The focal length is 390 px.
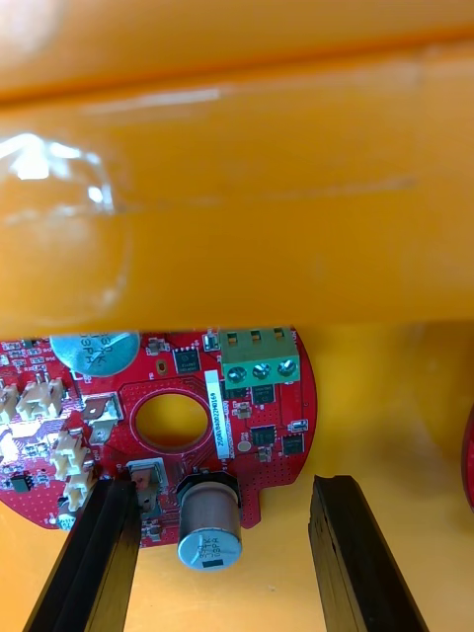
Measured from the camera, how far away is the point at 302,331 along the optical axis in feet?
0.31

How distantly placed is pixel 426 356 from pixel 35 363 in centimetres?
9.4

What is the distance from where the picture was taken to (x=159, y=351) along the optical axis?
9.3 cm

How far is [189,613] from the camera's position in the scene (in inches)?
5.50

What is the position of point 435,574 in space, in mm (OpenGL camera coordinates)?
(65, -84, -120)

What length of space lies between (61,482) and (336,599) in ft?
0.24

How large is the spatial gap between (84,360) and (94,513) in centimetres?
3.7

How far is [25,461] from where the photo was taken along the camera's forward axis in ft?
0.33

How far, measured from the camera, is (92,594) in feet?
0.24

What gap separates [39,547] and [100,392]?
0.08m

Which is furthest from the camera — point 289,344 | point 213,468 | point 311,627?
point 311,627

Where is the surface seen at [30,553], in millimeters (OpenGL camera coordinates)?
(-70, -87, -135)

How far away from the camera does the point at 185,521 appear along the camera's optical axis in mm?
98

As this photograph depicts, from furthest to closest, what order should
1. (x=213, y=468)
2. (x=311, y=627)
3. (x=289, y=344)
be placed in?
(x=311, y=627) → (x=213, y=468) → (x=289, y=344)

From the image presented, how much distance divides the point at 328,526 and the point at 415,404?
3.7 cm

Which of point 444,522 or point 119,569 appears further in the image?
point 444,522

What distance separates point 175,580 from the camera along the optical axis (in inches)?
5.26

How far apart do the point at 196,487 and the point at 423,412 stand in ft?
0.21

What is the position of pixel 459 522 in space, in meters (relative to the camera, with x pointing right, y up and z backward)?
(0.067, -0.063, -0.111)

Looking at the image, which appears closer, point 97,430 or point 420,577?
point 97,430

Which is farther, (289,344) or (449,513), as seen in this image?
(449,513)

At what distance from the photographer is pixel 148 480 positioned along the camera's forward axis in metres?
0.10

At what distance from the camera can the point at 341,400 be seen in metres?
0.10
